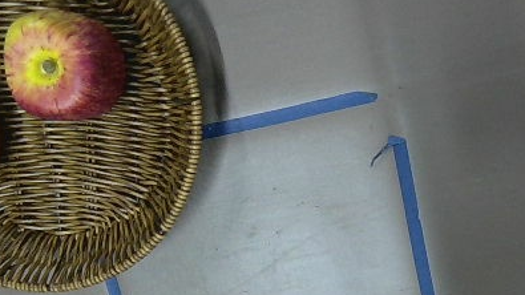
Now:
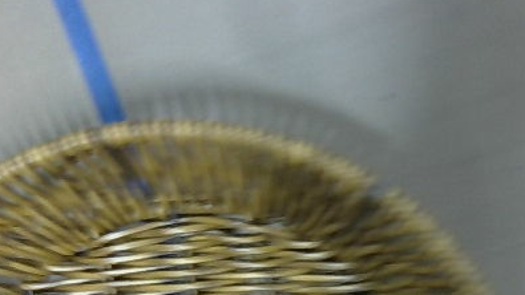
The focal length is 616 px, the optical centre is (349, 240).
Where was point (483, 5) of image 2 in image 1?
out of view
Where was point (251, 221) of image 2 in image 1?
out of view
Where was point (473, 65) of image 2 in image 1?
out of view
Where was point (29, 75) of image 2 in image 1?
out of view
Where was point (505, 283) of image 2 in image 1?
[214, 41]
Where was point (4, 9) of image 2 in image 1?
out of view
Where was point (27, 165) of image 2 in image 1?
out of view
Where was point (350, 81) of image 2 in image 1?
out of view
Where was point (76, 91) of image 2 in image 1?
out of view
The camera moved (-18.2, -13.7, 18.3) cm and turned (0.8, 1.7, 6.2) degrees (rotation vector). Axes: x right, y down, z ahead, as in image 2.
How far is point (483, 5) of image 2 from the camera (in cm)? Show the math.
In image 1: out of view, so can't triangulate
Depth by eye ≈ 22.0 cm
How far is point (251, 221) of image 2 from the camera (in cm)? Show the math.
In image 1: out of view, so can't triangulate
Depth by eye ≈ 23.3 cm
